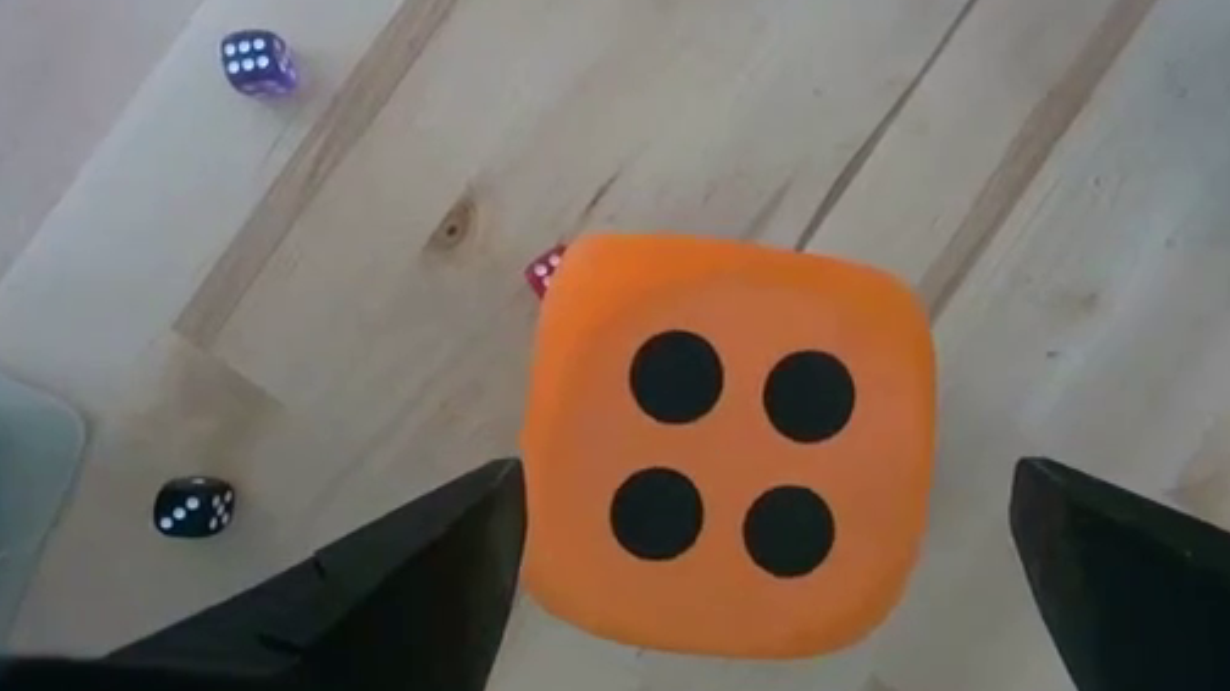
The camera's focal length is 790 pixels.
Query: The orange die @ (730, 426) is how far from the camera? (Unit: cm) A rough figure will do. Just the number.
Result: 15
Query: Find the distance between the tiny purple die @ (252, 50) and the camera. (Unit: cm) A rough figure will do. Just the number.
Result: 20
Query: Tell me if the orange die @ (730, 426) would slide into a 6 centimetres opening without touching the sides. (Y/N)
Result: N
